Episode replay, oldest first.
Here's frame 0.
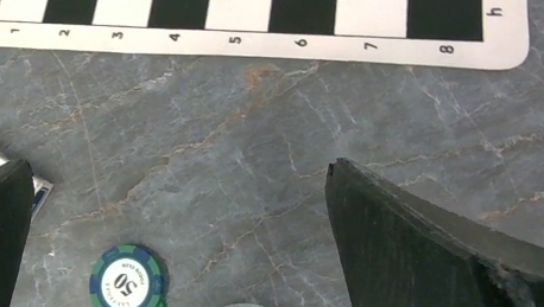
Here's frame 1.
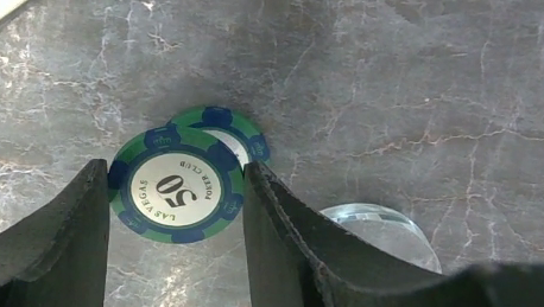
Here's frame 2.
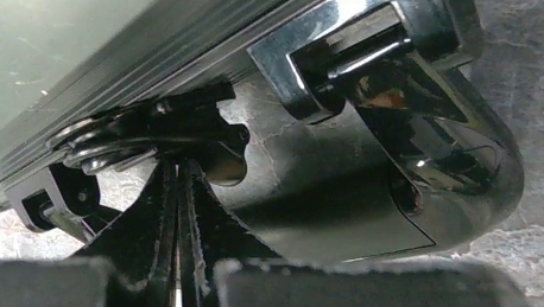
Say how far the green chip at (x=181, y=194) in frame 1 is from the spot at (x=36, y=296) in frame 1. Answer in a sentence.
Taking depth into account, the green chip at (x=181, y=194) in frame 1 and the spot at (x=36, y=296) in frame 1 are 84 millimetres apart.
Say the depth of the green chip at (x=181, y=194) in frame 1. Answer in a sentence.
The estimated depth of the green chip at (x=181, y=194) in frame 1 from the camera is 146 millimetres.
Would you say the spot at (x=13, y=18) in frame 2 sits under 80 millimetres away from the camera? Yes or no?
Yes.
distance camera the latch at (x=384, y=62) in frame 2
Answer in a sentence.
By my estimate, the latch at (x=384, y=62) in frame 2 is 91 millimetres from the camera.
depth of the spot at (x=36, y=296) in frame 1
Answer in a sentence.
Measured from the camera, the spot at (x=36, y=296) in frame 1 is 62 millimetres away.
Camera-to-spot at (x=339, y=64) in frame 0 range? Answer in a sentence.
The z-distance from the camera to the spot at (x=339, y=64) in frame 0 is 286 millimetres.
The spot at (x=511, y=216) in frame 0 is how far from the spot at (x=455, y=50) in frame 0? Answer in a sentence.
The spot at (x=455, y=50) in frame 0 and the spot at (x=511, y=216) in frame 0 are 86 millimetres apart.
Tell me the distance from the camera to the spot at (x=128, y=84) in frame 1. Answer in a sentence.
The depth of the spot at (x=128, y=84) in frame 1 is 161 millimetres.
